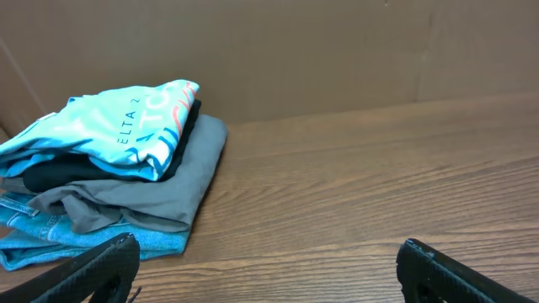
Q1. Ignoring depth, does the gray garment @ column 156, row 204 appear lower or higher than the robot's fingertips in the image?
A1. In the image, the gray garment @ column 156, row 204 appears higher than the robot's fingertips.

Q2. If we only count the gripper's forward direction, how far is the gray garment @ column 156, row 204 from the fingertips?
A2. About 0.181 m along the axis.

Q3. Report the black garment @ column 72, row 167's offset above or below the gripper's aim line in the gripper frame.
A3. The gripper should go 0.085 m down.

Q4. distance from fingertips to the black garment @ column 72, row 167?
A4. Estimated at 0.323 m.

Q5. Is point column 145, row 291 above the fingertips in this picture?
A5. No.

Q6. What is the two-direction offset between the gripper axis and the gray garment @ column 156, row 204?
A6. You'd move 0.130 m left and 0.119 m down.

